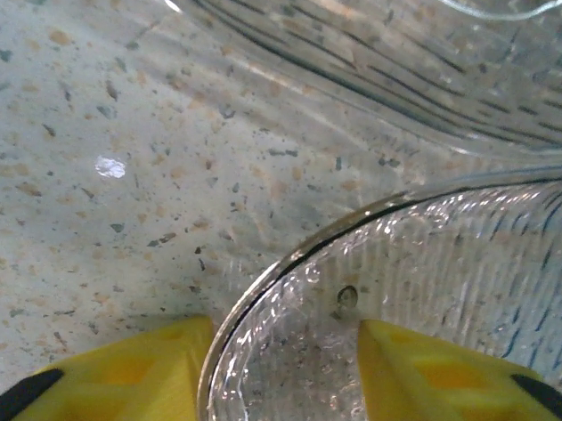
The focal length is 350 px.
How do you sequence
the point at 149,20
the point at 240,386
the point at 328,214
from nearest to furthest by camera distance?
the point at 149,20, the point at 328,214, the point at 240,386

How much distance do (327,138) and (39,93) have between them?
57 millimetres

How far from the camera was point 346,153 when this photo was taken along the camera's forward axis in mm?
76

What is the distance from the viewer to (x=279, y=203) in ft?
0.261

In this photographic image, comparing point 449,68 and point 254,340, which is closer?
point 449,68

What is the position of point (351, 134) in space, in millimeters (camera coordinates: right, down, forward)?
(15, -16, 74)

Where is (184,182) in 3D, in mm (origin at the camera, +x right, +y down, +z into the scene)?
(-21, -6, 75)

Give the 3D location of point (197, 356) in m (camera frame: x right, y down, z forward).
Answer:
(-0.018, 0.031, 0.073)

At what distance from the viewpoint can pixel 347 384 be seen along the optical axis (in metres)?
0.109

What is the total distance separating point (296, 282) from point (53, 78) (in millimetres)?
69

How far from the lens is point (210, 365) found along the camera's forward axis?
8.7 centimetres

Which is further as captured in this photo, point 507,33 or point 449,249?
point 449,249

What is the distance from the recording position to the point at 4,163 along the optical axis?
0.070 meters

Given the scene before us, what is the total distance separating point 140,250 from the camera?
0.266 feet

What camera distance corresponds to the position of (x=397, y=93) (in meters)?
0.072

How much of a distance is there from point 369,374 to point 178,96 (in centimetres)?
7.1

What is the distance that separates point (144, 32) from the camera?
0.205 ft

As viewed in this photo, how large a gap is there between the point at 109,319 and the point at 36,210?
0.033 m

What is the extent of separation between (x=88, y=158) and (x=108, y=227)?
0.053ft

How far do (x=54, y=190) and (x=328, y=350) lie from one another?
82 millimetres

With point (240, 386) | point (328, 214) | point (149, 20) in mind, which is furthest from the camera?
point (240, 386)

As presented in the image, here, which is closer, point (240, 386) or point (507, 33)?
point (507, 33)

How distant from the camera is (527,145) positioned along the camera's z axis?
0.080 meters
